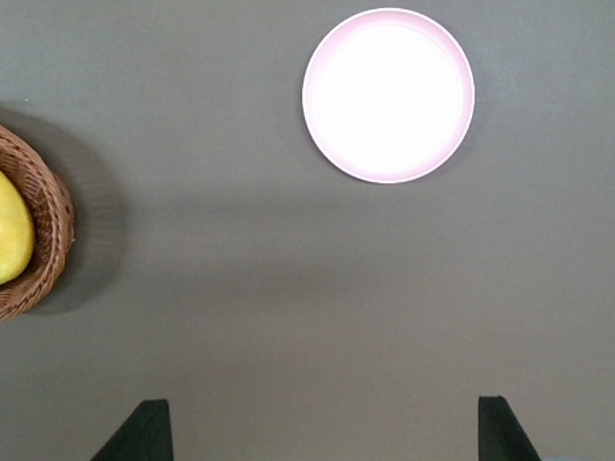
1. In terms of distance to the camera, which is greater: the spot at (x=70, y=345) or the banana located at (x=0, y=209)?
the spot at (x=70, y=345)
2. In terms of distance to the camera, which is greater: the spot at (x=343, y=113) or the spot at (x=421, y=449)?
the spot at (x=421, y=449)
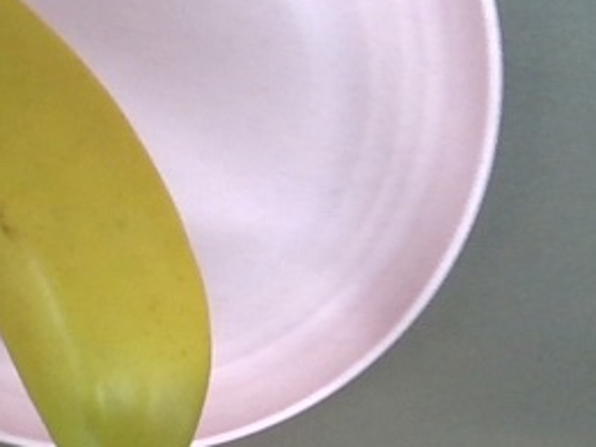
3. In terms of distance to the camera, which is greater: the pink plate located at (x=335, y=81) or the spot at (x=413, y=432)?
the spot at (x=413, y=432)
4. In terms of distance to the camera, which is greater: the spot at (x=8, y=76) or the spot at (x=537, y=276)?
the spot at (x=537, y=276)
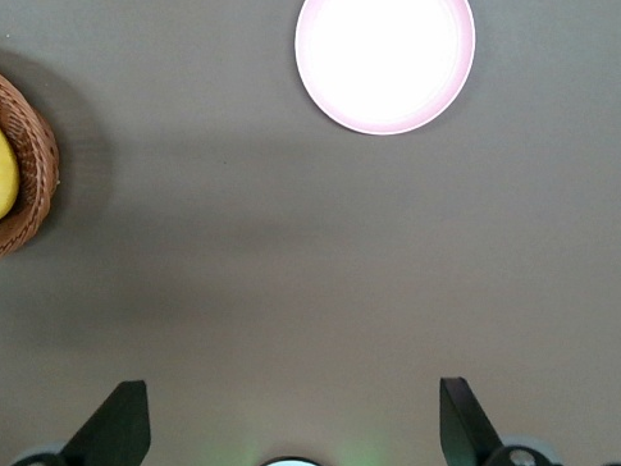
5. In terms of distance to the camera, which is greater: the pink plate located at (x=387, y=41) or the spot at (x=156, y=216)?
the spot at (x=156, y=216)
6. In terms of distance to the camera, which is greater: the spot at (x=17, y=71) or the spot at (x=108, y=334)?
the spot at (x=108, y=334)
